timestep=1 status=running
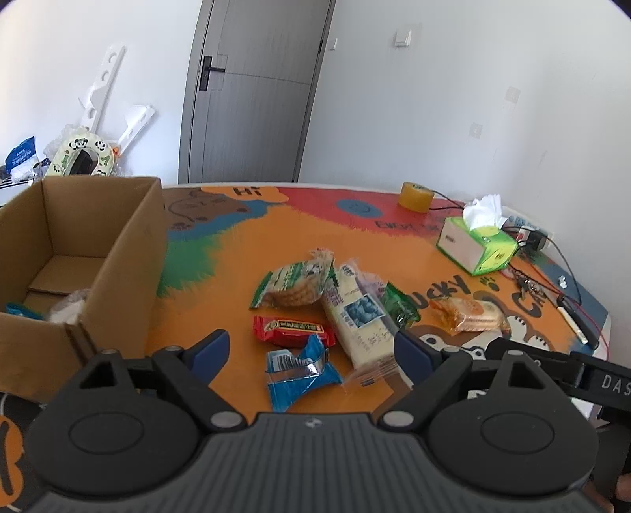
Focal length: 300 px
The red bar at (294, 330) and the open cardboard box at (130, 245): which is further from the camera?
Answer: the red bar
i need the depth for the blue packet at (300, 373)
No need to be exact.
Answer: roughly 192 mm
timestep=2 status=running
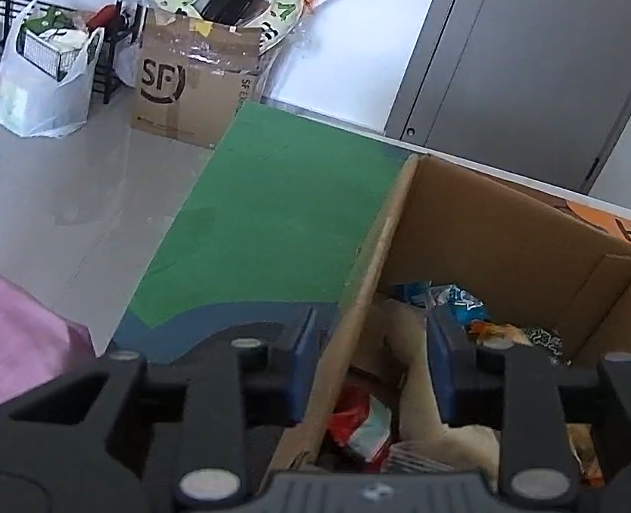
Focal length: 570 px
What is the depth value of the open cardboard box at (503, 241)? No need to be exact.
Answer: roughly 301 mm
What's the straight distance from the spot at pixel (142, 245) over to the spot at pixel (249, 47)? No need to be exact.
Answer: roughly 644 mm
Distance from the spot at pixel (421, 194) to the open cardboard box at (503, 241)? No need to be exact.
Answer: roughly 54 mm
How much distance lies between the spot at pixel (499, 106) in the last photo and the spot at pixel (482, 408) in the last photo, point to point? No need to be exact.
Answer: roughly 2010 mm
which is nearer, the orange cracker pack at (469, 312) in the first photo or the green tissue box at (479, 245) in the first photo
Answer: the orange cracker pack
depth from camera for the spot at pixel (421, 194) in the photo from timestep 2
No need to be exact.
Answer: roughly 301 mm
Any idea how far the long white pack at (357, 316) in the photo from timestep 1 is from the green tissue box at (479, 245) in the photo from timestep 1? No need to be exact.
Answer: roughly 281 mm
